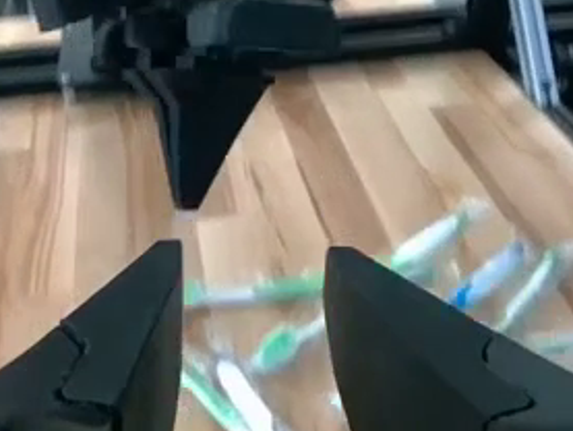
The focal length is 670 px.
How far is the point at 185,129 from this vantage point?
0.32 meters

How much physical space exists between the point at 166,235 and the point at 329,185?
0.441ft

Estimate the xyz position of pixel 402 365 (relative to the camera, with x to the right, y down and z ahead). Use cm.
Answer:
(1.3, 1.7, 7.9)

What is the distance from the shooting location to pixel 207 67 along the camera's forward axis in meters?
0.30

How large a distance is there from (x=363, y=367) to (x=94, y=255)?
0.40m

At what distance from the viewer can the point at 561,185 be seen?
53.6cm

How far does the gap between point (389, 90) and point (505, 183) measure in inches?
6.09

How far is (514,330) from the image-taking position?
0.42 metres

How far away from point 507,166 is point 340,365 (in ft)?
1.59

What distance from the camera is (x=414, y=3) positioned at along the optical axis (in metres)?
0.77

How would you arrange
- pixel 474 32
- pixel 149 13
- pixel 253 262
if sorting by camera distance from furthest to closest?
pixel 474 32 → pixel 253 262 → pixel 149 13

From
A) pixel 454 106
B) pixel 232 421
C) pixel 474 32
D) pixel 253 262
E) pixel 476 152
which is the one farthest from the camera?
pixel 474 32

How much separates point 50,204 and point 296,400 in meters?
0.25

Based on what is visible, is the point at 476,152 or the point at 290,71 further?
the point at 290,71

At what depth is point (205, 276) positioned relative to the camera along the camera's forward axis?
44.9cm

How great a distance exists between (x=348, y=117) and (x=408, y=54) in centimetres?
13.3

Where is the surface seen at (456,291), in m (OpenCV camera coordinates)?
(0.105, 0.047, 0.447)

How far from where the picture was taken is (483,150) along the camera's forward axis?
22.33 inches

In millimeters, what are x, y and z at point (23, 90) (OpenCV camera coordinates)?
(-256, -122, 620)

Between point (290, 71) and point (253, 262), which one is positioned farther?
point (290, 71)

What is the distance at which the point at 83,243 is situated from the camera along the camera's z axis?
470 mm

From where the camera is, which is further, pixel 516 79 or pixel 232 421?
pixel 516 79

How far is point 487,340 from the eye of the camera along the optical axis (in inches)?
3.03
